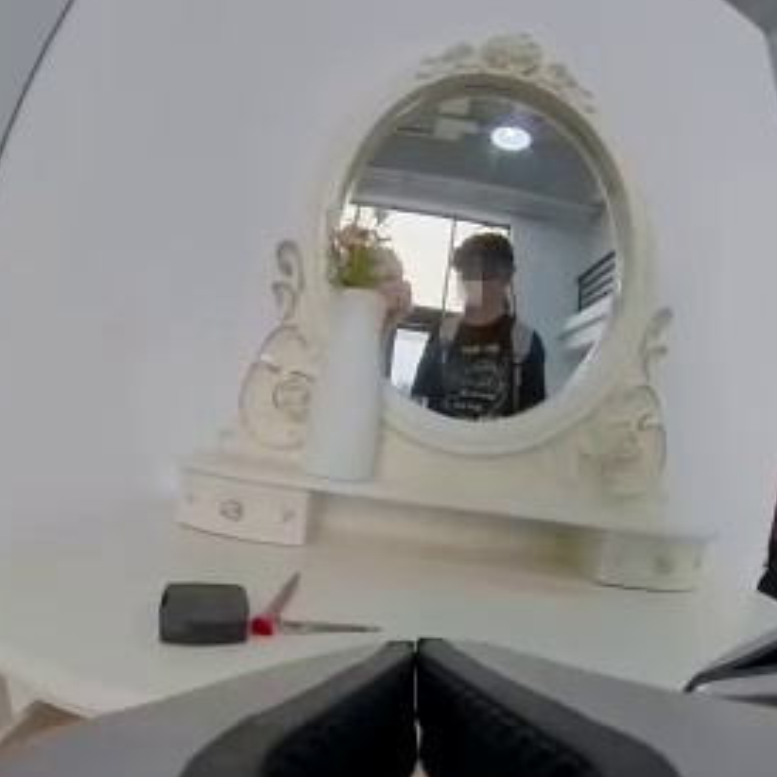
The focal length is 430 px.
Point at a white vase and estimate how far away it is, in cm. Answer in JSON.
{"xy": [347, 401], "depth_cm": 52.4}
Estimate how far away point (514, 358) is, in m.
0.650
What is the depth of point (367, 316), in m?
0.519
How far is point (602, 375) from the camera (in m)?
0.624
